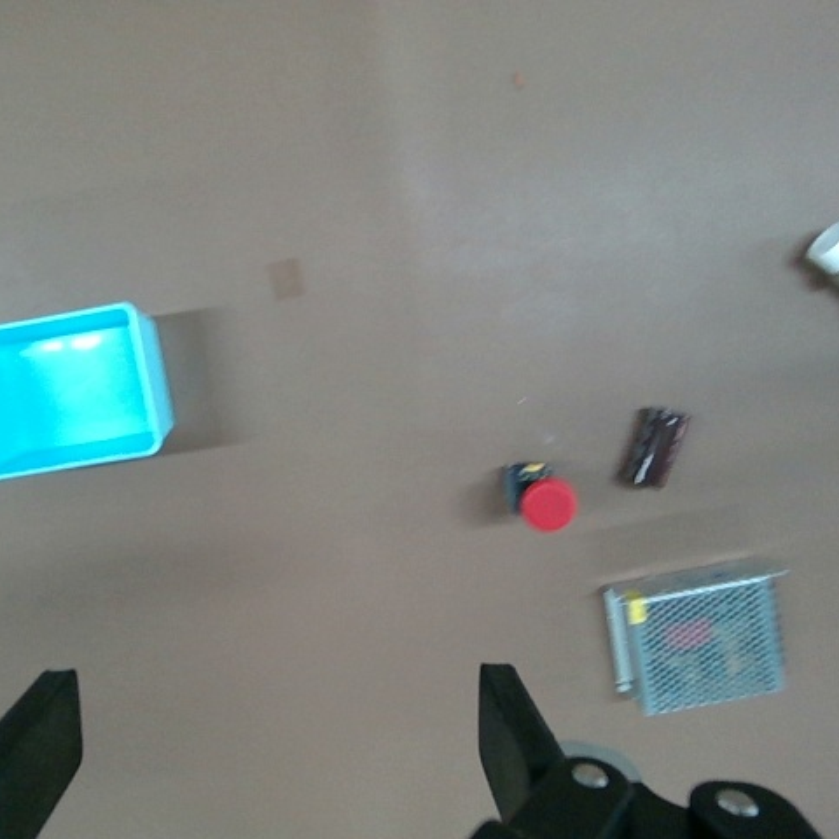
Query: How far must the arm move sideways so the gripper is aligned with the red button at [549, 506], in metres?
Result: right by 0.17 m
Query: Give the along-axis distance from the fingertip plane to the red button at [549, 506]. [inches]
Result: 12 in
